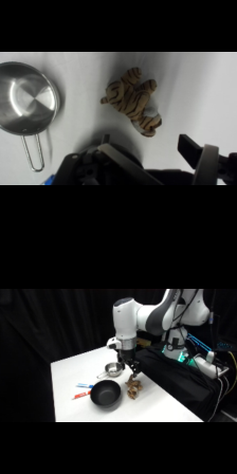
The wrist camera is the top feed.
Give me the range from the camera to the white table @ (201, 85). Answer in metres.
0.295

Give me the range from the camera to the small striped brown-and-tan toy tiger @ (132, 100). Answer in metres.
0.233

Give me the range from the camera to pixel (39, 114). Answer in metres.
0.287

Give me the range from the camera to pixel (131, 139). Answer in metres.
0.316

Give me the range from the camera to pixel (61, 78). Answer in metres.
0.274

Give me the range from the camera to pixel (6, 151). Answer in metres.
0.304

